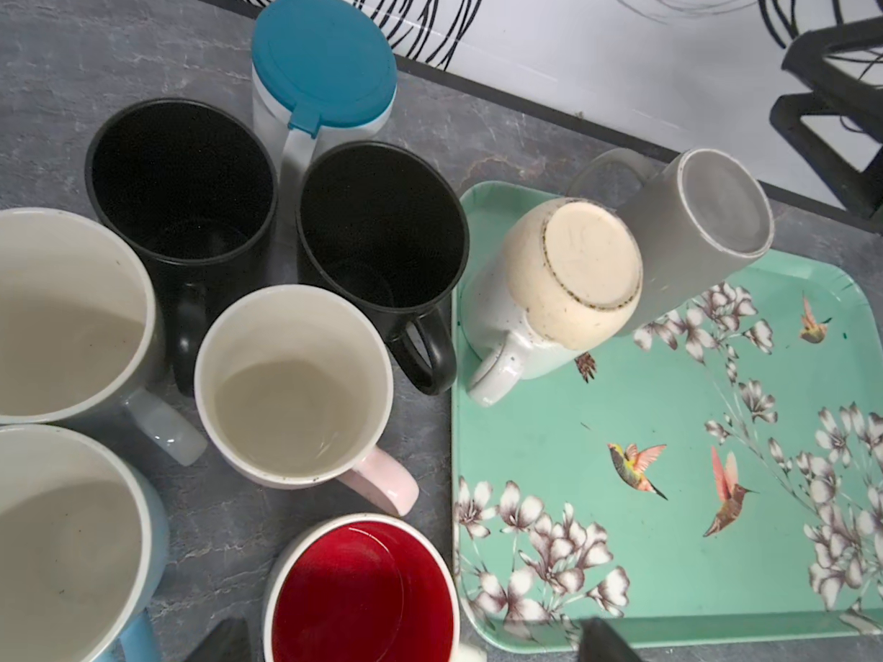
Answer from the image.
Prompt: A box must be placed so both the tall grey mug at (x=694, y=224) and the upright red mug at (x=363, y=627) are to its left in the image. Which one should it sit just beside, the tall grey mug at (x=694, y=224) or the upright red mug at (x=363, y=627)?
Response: The tall grey mug

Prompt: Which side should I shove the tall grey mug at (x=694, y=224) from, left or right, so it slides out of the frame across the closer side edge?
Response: Left

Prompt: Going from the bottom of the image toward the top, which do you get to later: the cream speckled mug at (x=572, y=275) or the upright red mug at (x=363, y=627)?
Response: The cream speckled mug

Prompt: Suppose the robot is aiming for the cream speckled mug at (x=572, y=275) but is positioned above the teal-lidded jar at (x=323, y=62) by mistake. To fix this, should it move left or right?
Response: Right

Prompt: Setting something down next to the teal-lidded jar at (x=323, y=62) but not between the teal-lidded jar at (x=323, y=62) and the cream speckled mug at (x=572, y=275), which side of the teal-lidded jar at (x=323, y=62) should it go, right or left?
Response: Left

